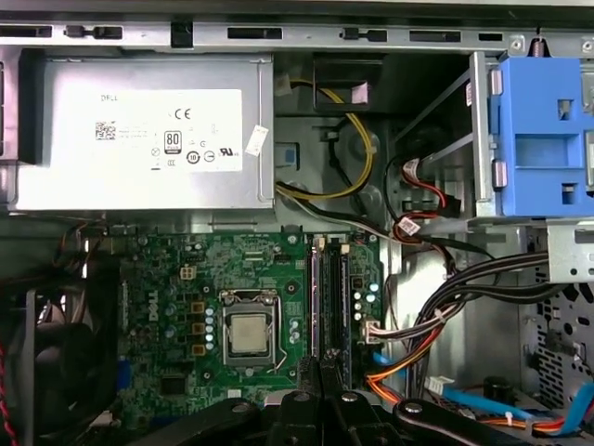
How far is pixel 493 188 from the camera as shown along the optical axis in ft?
0.626

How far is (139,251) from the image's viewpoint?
0.323 metres

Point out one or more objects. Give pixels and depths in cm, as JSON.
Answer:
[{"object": "silver power supply", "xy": [139, 138], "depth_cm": 18.7}, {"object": "processor socket", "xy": [250, 332], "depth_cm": 31.9}, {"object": "blue drive bracket", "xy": [548, 131], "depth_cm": 18.3}]

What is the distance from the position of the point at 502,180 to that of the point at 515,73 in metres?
0.054

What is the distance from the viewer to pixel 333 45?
18.4cm

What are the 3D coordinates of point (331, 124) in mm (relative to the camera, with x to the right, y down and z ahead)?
(34, -98, 346)

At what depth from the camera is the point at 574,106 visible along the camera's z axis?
186mm

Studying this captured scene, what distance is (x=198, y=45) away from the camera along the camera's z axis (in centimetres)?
18.1

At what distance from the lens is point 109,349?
266mm

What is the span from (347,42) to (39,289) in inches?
7.93

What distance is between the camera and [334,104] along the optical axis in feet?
0.637

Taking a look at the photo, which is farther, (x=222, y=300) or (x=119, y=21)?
(x=222, y=300)

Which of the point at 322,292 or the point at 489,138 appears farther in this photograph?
the point at 322,292

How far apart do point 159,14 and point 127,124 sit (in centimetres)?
5.6

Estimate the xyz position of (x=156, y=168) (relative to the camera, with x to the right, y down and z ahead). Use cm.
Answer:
(-7.1, -3.0, 18.6)

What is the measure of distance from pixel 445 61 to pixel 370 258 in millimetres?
177

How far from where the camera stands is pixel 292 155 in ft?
1.125

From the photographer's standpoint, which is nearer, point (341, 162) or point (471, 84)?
point (471, 84)
